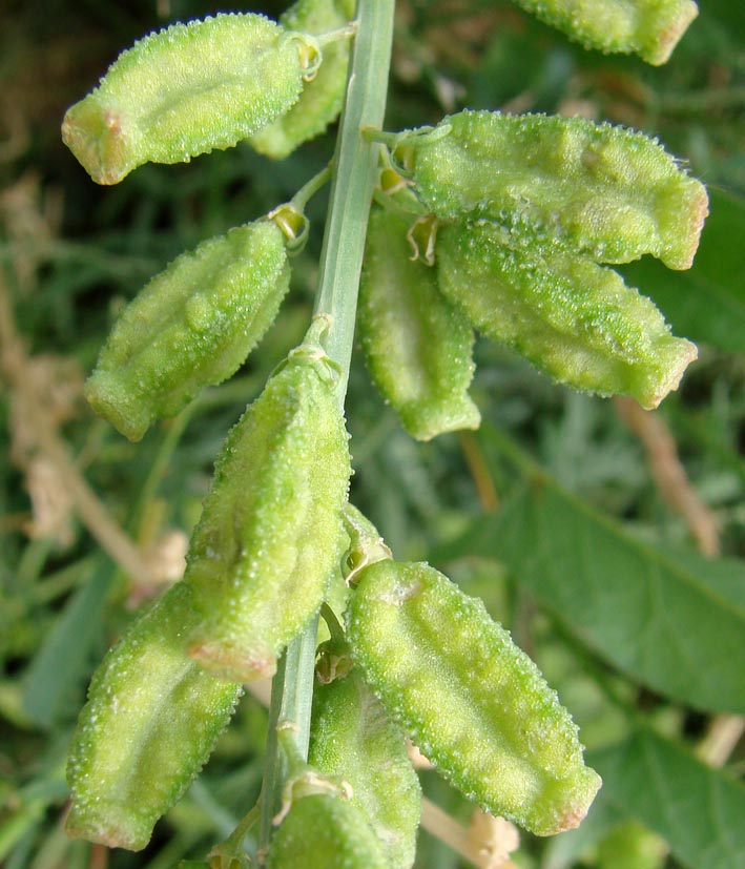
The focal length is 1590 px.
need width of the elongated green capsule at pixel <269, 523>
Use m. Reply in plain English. Just about 0.005 metres.
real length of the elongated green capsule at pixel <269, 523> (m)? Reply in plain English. Best guess, 0.012 metres.
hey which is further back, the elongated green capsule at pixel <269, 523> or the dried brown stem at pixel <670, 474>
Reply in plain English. That would be the dried brown stem.
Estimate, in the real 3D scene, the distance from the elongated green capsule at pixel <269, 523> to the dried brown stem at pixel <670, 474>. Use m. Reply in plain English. It comes to 0.064 metres.
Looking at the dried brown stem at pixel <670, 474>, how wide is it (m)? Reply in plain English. Looks like 0.002 metres.
